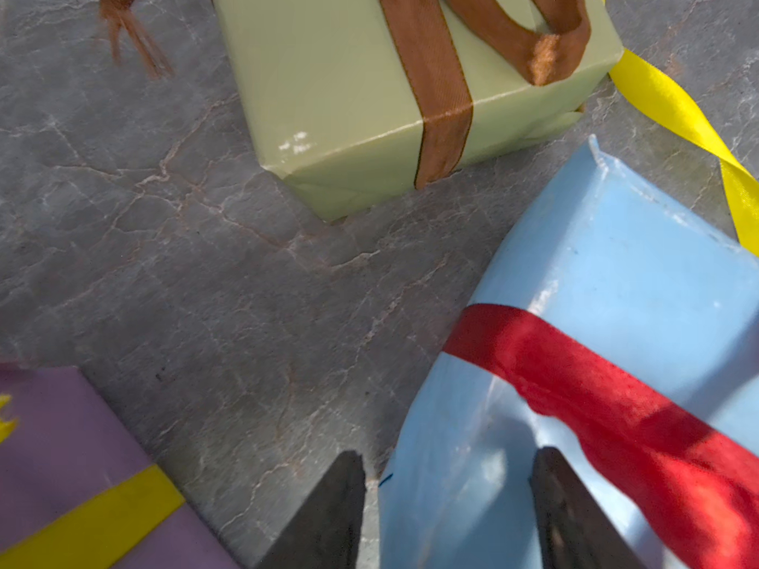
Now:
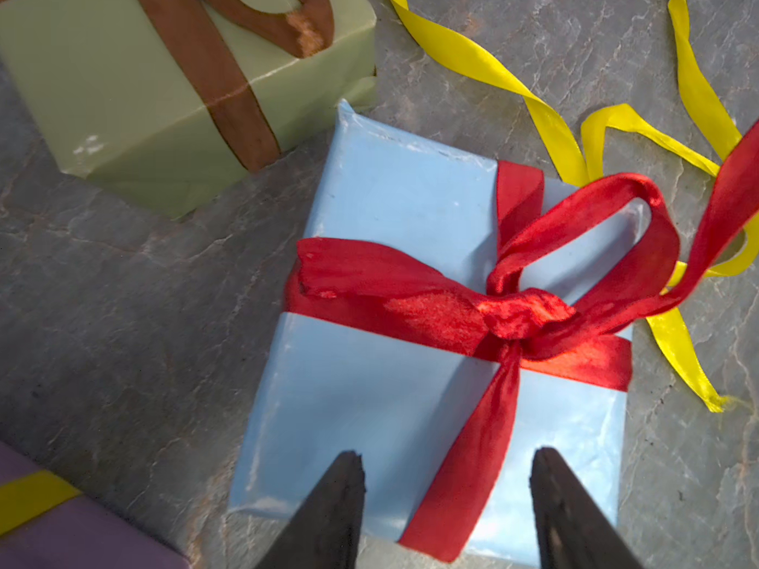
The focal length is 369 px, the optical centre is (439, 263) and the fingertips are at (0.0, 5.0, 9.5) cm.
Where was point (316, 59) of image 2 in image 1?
[547, 88]
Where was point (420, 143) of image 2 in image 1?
[688, 216]
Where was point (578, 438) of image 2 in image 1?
out of view
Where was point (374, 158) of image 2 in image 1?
[629, 217]
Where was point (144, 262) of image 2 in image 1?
[287, 260]
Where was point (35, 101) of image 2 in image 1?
[250, 80]
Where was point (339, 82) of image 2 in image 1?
[550, 114]
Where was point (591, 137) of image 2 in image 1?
out of view
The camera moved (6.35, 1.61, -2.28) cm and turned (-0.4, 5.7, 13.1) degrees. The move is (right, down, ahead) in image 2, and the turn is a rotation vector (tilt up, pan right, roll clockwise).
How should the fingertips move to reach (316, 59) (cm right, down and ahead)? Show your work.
Same point in image 1: (547, 88)
Lens distortion: small
With the camera's turn undone = (547, 88) rotated by (0.4, -5.7, -13.1) degrees = (467, 73)
Shift in x = 467 - 316 = 151 px
Pixels from centre = 467 - 439 = 28 px
Depth = (focal length · move right - pixels from centre · move ahead) / shift = (369 · 6.35 - 28 · (-2.28)) / 151 = (2343.15 - (-63.84)) / 151 = 2406.99 / 151 = 15.9 cm
Right of the camera ≈ -5.3 cm
Down from the camera ≈ -8.3 cm
From the fingertips = (right, down, depth) - fingertips = (-5.3, -8.3, 15.9) - (0.0, 5.0, 9.5) = (-5.3, -13.3, 6.4) cm
Would the fingertips close on that exact spot? no
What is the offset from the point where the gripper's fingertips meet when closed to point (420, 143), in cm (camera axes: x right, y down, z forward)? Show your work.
Same point in image 1: (688, 216)
Lens distortion: small
With the camera's turn undone = (688, 216) rotated by (0.4, -5.7, -13.1) degrees = (622, 168)
Shift in x = 622 - 420 = 202 px
Pixels from centre = 622 - 439 = 183 px
Depth = (focal length · move right - pixels from centre · move ahead) / shift = (369 · 6.35 - 183 · (-2.28)) / 202 = (2343.15 - (-417.24)) / 202 = 2760.39 / 202 = 13.7 cm
Right of the camera ≈ -0.7 cm
Down from the camera ≈ -4.2 cm
From the fingertips = (right, down, depth) - fingertips = (-0.7, -4.2, 13.7) - (0.0, 5.0, 9.5) = (-0.7, -9.2, 4.2) cm
Would the fingertips close on that exact spot? no
